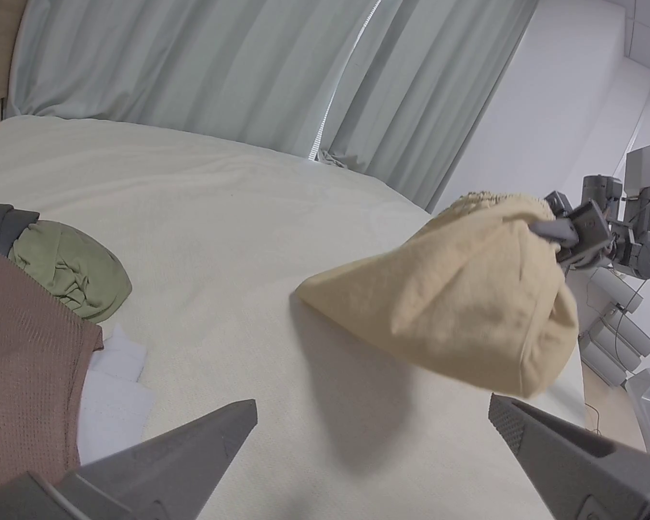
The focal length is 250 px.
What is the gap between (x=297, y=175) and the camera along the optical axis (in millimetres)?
876

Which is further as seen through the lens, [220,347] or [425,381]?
[425,381]

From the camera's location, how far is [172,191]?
41.8 cm

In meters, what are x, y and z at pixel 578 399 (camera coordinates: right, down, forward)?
(0.485, 0.271, 0.285)

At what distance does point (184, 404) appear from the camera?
0.514ft

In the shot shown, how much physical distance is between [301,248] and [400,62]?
1.401 meters

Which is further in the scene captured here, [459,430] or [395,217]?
[395,217]

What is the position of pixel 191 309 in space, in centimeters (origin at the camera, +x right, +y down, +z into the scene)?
(-13.3, 4.6, 23.4)

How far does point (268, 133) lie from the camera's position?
116.6 cm

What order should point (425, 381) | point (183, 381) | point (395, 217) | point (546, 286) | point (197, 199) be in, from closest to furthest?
point (546, 286) → point (183, 381) → point (425, 381) → point (197, 199) → point (395, 217)

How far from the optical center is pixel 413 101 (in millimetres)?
1421

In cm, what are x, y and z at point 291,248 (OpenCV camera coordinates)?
(-5.3, -1.9, 40.2)

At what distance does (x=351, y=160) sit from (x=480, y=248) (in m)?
1.452

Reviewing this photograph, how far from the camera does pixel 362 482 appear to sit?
0.141 metres

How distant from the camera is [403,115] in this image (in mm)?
1473

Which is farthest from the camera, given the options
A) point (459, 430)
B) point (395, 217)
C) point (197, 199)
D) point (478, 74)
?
point (478, 74)

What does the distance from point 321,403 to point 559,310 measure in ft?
0.671

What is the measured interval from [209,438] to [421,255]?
0.172m

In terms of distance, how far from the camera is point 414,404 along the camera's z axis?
21.9 cm

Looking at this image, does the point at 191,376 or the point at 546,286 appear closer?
the point at 546,286

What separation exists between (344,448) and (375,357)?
0.379 ft

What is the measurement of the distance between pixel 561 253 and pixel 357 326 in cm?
24.2

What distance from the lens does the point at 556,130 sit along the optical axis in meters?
1.399
